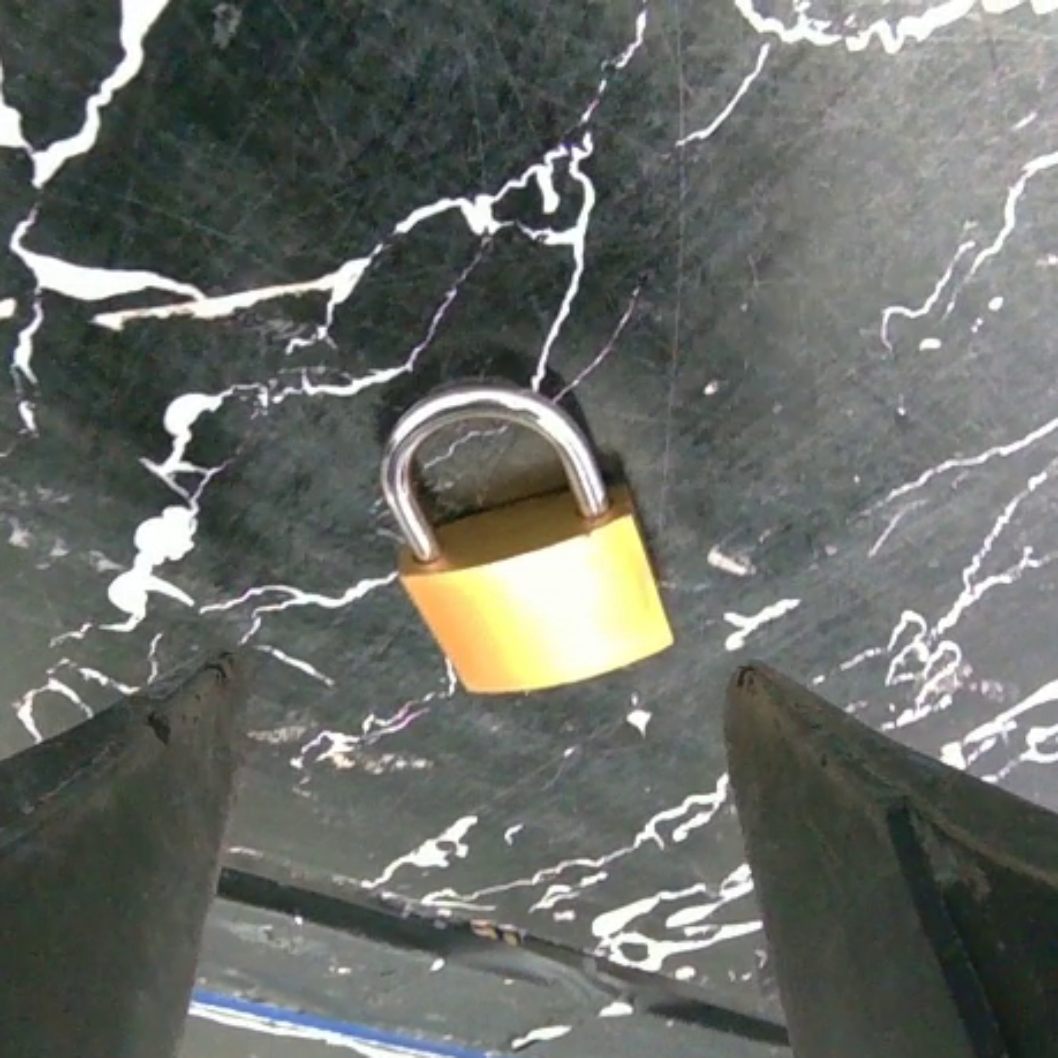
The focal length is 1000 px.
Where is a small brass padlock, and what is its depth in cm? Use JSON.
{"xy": [531, 582], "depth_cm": 14.9}
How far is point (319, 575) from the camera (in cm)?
16.6
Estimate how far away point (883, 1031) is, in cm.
9.0
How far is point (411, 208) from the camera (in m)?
0.118
